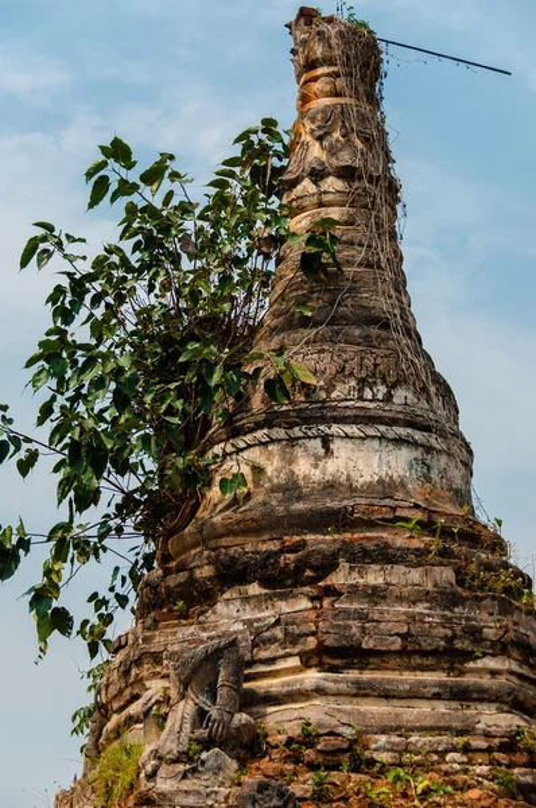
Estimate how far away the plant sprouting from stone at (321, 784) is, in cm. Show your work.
Edge pixels: (322, 770), (321, 803)
Real size ≈ 16.3 cm
Size in pixels = √((322 - 321)² + (803 - 770)²) = 33 px
Focal length ≈ 2790 px
Distance = focal length · real size / size in pixels = 2790 · 16.3 / 33 = 1378.1 cm
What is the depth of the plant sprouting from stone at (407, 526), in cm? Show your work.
Edge pixels: (394, 525), (420, 525)
Real size ≈ 15.1 cm
Size in pixels = 420 - 394 = 26 px
Distance = focal length · real size / size in pixels = 2790 · 15.1 / 26 = 1620.3 cm
